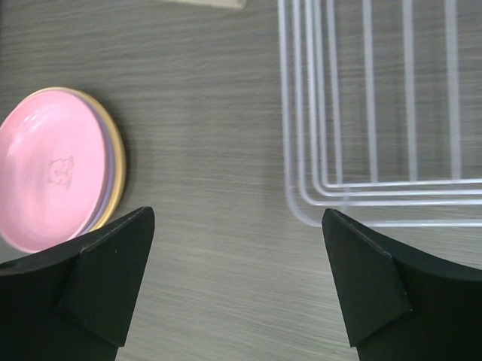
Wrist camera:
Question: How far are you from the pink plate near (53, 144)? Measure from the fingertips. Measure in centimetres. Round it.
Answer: 34 centimetres

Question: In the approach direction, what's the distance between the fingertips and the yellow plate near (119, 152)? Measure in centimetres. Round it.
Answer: 16 centimetres

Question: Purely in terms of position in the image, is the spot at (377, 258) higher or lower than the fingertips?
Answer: Lower

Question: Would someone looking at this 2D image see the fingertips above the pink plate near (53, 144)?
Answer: No

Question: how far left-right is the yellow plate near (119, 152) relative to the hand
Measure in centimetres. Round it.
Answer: Left: 14 centimetres

